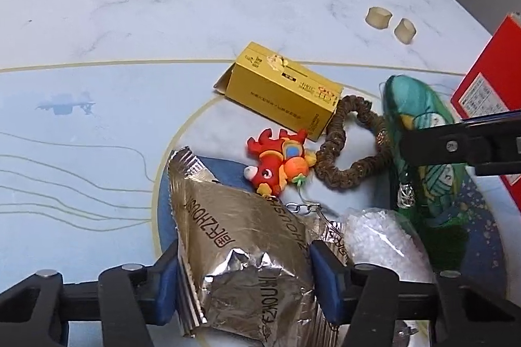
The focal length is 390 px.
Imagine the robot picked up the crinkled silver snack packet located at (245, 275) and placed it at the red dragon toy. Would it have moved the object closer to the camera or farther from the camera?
farther

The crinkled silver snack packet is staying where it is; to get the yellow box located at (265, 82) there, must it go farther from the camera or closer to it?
closer

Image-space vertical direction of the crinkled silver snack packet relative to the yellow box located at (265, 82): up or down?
down

